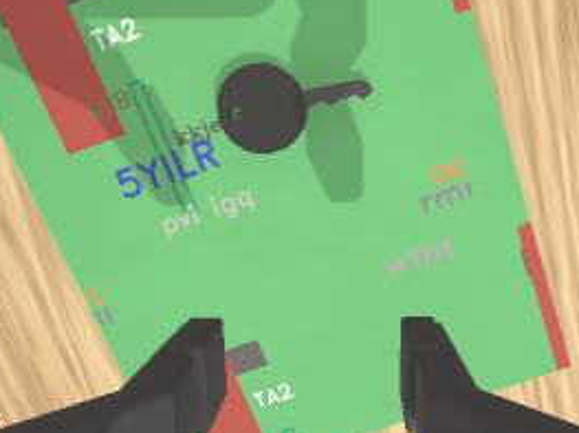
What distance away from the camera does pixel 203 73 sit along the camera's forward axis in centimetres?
15.8

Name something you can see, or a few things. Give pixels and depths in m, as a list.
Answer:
- key [274, 106]: 0.154 m

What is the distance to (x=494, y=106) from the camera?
0.489ft

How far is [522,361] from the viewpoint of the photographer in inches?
6.41

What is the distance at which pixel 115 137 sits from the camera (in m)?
0.165

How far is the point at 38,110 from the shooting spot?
16.6 cm

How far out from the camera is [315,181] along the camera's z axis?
16.0cm
